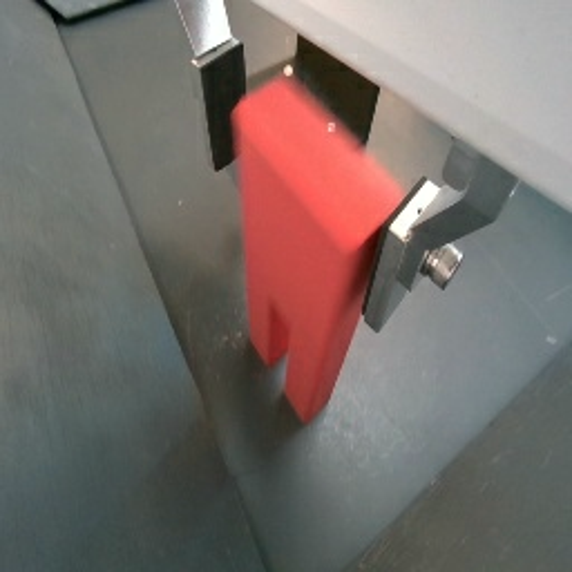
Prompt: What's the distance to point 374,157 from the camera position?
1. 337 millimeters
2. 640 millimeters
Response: 1

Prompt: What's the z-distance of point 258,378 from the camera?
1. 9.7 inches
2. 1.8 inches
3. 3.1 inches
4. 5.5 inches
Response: 1

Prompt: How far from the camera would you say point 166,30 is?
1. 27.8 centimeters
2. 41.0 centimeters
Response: 2

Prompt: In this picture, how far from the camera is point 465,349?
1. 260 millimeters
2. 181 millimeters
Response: 1

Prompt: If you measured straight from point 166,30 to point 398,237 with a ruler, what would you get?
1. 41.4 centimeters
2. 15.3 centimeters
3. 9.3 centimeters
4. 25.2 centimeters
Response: 1

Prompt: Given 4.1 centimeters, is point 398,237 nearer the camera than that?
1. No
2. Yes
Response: 1

